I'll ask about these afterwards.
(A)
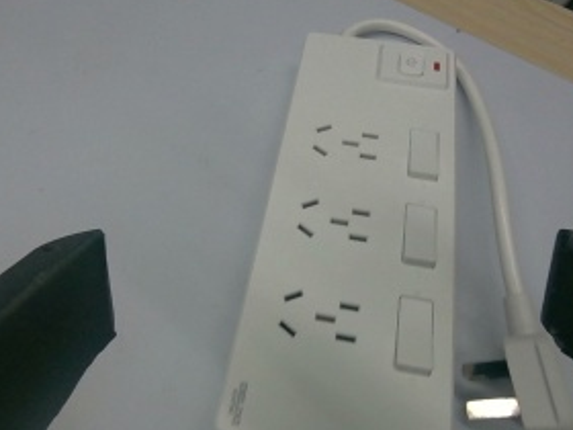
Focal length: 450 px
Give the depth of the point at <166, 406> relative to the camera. Approximately 18.5 cm.
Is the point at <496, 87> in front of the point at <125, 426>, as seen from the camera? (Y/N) N.
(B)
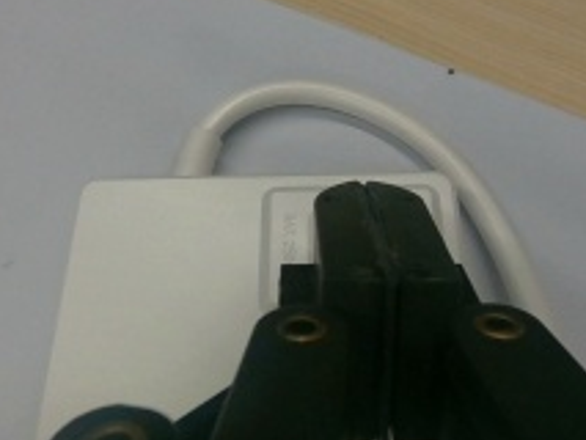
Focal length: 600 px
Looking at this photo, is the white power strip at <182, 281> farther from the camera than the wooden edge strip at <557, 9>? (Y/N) N.
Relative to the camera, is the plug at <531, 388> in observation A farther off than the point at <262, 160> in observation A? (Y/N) N.
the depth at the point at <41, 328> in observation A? Approximately 6.8 cm.
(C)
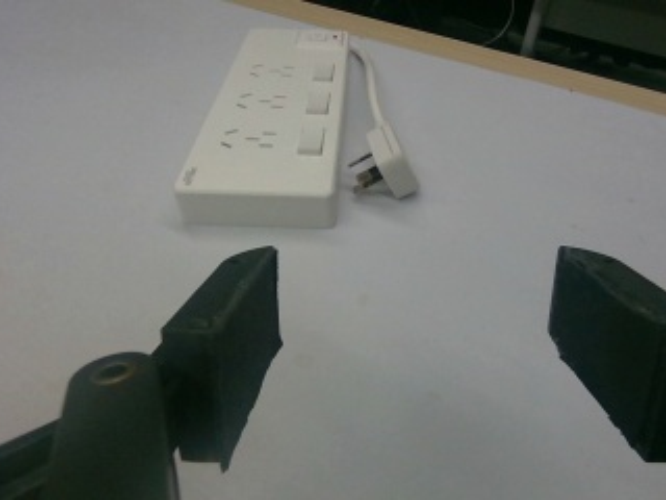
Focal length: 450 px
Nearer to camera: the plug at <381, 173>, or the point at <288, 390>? The point at <288, 390>.
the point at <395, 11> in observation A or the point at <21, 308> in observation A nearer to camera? The point at <21, 308> in observation A.
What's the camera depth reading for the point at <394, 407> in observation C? Approximately 18.6 cm.
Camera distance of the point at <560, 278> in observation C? Approximately 9.2 cm.
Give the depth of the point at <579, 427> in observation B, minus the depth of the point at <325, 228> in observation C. -20.2 cm.
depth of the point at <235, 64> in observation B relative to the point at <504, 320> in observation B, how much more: Approximately 10.8 cm.
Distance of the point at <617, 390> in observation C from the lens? Approximately 7.5 cm.
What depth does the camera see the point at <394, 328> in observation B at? Approximately 7.8 cm.
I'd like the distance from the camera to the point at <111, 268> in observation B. Approximately 12.8 cm.
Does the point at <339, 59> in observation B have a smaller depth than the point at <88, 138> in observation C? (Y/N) Y.
